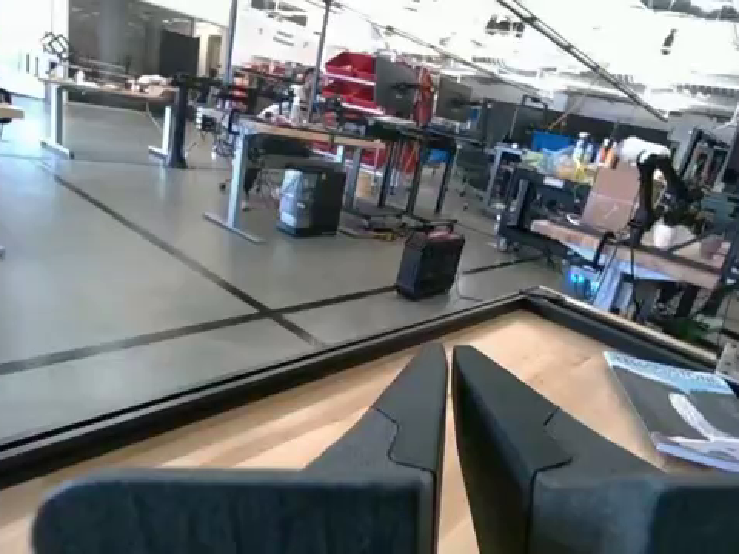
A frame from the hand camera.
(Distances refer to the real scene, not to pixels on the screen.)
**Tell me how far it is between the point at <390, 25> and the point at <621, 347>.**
~5.38 m

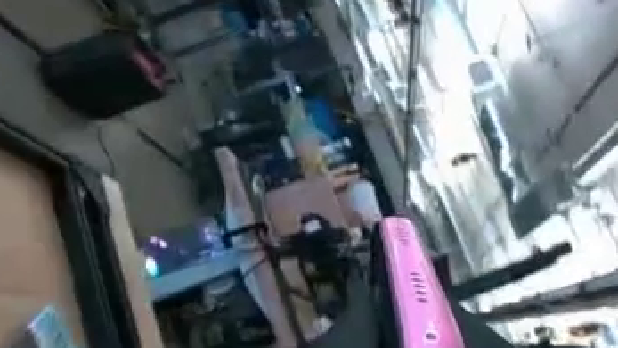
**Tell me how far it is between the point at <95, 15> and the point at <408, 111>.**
~2.74 m

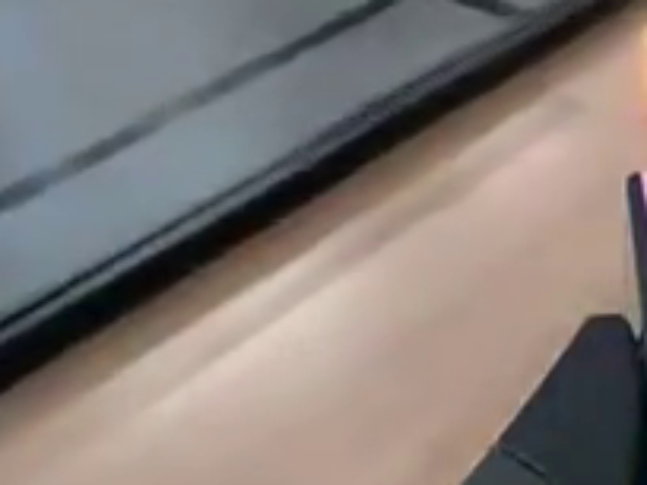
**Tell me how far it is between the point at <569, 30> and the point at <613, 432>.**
~0.56 m

